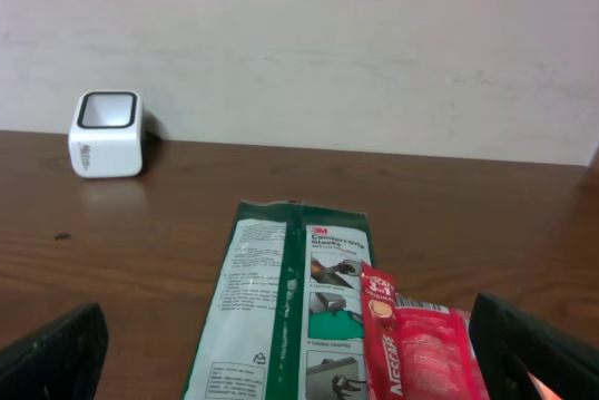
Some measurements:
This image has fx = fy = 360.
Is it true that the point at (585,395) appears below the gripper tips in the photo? yes
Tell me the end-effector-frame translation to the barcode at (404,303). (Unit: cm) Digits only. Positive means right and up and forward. [10, -12, 15]
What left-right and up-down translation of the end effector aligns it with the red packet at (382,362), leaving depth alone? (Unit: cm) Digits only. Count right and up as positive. [6, -12]
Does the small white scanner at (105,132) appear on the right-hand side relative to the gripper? no
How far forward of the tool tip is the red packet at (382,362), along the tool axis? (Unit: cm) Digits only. 10
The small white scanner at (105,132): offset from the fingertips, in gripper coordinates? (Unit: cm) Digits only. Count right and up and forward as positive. [-23, -4, 38]
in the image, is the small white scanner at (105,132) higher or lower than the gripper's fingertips higher
